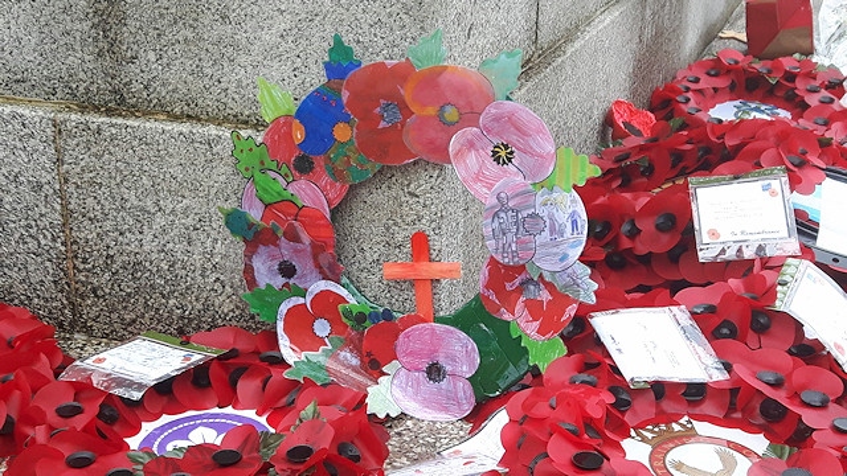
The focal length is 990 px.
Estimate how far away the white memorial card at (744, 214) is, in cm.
260.9
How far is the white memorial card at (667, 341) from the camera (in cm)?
221.5
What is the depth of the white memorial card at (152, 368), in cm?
224.8
